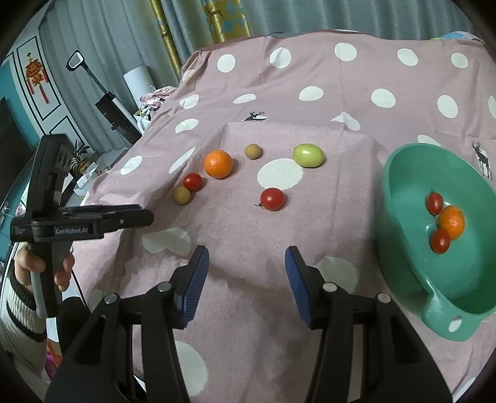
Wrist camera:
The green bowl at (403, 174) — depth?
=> Approximately 17.1 centimetres.
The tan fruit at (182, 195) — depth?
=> Approximately 27.5 centimetres.
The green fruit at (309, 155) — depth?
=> Approximately 25.7 centimetres.
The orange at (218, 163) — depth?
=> Approximately 28.3 centimetres.
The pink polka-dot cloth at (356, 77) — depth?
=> Approximately 37.4 centimetres.
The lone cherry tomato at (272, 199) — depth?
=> Approximately 22.7 centimetres.
